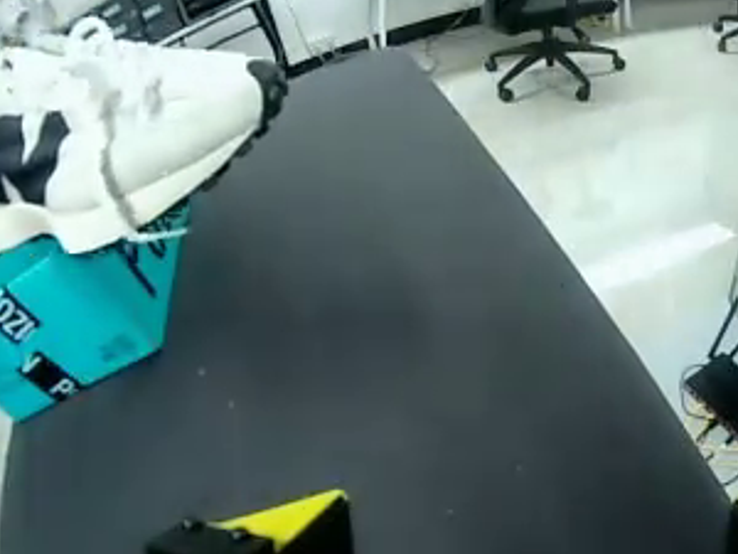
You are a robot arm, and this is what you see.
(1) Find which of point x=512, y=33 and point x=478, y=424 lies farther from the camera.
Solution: point x=512, y=33
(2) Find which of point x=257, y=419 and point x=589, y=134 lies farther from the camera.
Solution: point x=589, y=134
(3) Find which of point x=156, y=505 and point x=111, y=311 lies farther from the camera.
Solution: point x=111, y=311
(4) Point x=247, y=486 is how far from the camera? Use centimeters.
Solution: 37.7
